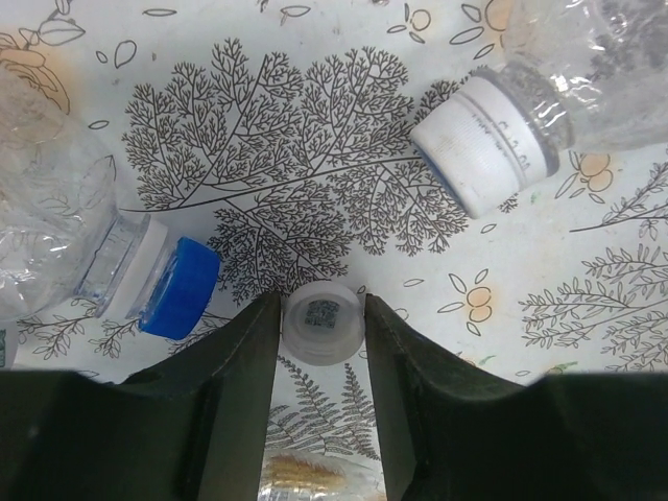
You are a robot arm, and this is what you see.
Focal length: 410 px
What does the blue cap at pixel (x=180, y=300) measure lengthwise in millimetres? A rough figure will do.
Roughly 28mm.
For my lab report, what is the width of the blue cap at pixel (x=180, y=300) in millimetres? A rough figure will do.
Roughly 14mm.
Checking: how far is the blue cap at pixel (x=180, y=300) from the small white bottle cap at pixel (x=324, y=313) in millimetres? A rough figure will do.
Roughly 53mm.
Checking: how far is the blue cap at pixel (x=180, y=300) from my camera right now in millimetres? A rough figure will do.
Roughly 113mm.
